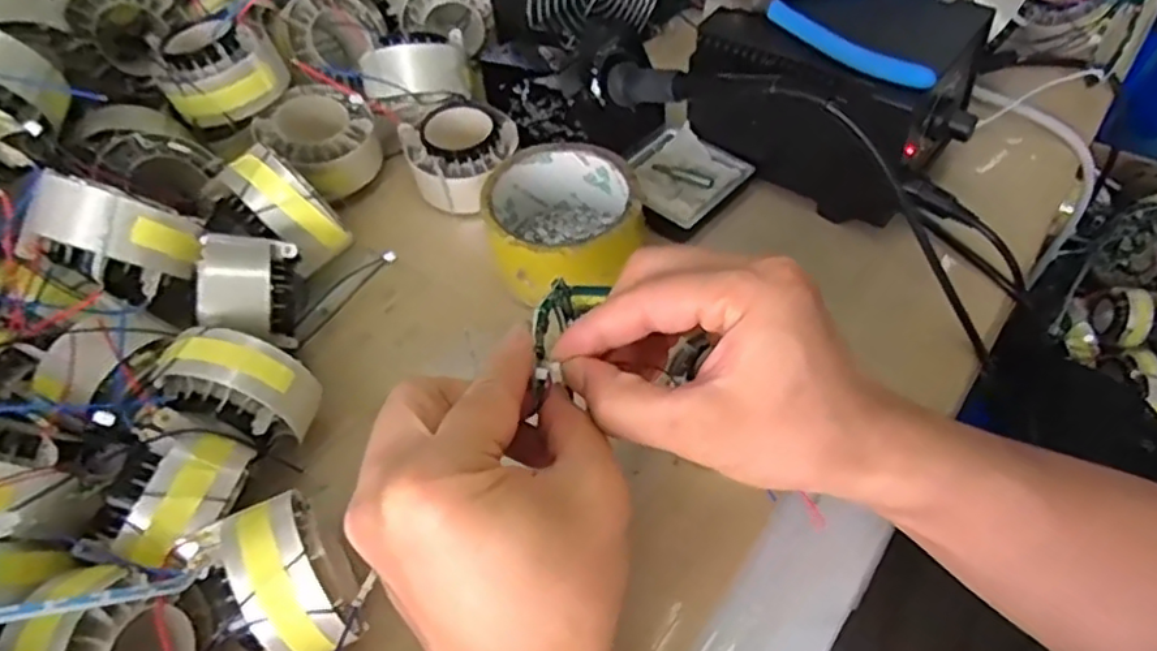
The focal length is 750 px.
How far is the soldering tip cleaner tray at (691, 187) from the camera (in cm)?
46.0
